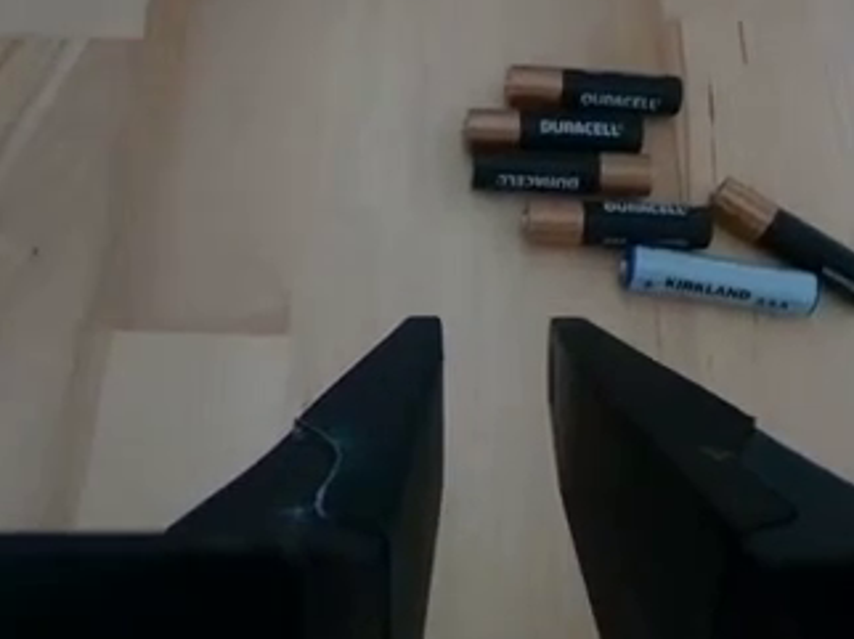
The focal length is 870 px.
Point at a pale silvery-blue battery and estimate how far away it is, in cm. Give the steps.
Position in the image: (659, 271)
Endpoints: (621, 266), (818, 296)
Size in pixels = sqrt((818 - 621)**2 + (296 - 266)**2) = 199 px
Actual size ~ 4.3 cm
Depth = focal length * actual size / size in pixels = 870 * 4.3 / 199 = 18.8 cm
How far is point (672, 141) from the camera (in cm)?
21.7
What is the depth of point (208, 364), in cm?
19.2
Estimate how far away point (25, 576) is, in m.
0.035
